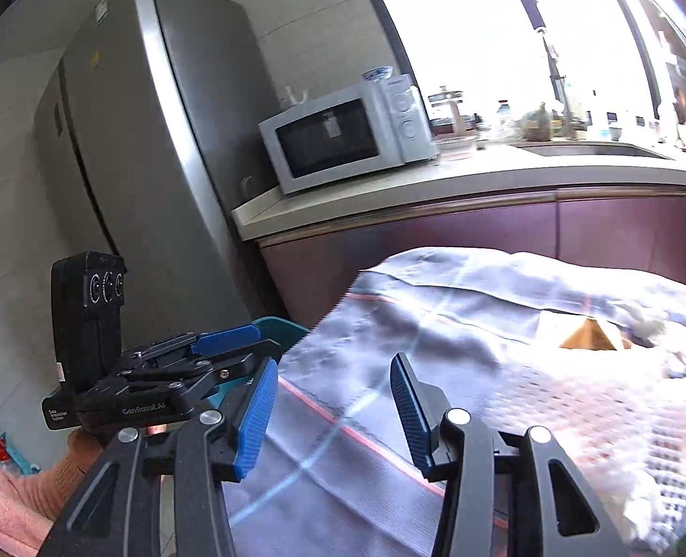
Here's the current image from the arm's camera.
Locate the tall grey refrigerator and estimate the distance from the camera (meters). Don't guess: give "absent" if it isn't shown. (152, 156), 0.546 m
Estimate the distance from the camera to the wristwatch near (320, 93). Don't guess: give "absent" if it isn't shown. absent
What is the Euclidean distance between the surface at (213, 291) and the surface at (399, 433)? around 0.658 m
